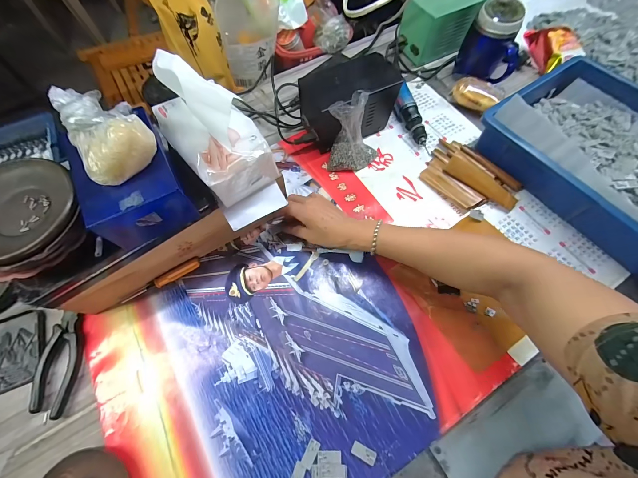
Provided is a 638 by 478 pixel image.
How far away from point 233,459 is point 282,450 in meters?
0.060

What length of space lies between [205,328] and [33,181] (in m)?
0.260

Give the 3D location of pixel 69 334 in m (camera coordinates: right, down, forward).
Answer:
(-0.358, 0.137, 0.385)

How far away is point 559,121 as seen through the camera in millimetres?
513

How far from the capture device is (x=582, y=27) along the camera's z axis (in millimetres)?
664

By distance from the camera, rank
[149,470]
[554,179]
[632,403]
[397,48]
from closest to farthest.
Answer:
[632,403]
[149,470]
[554,179]
[397,48]

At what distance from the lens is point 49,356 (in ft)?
1.221

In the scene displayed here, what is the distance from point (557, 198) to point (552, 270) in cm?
25.8

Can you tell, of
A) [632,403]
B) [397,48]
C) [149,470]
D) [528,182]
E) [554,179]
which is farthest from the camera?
[397,48]

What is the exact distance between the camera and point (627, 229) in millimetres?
379

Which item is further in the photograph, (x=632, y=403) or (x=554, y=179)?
(x=554, y=179)

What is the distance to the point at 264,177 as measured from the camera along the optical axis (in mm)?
358

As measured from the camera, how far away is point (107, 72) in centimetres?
109.2

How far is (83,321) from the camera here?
1.305ft

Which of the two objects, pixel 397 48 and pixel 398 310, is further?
pixel 397 48

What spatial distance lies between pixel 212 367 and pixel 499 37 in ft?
2.514

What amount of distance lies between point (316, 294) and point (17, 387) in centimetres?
42.4

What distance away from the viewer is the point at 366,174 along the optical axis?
0.508 meters

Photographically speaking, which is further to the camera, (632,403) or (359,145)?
(359,145)

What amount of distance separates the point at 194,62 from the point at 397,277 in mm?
545

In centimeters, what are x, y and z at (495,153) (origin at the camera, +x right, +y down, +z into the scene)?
(32.6, -15.7, 49.5)

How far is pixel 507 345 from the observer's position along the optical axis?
0.372 meters

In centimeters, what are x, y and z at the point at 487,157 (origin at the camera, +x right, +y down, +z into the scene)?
(32.4, -15.8, 51.5)
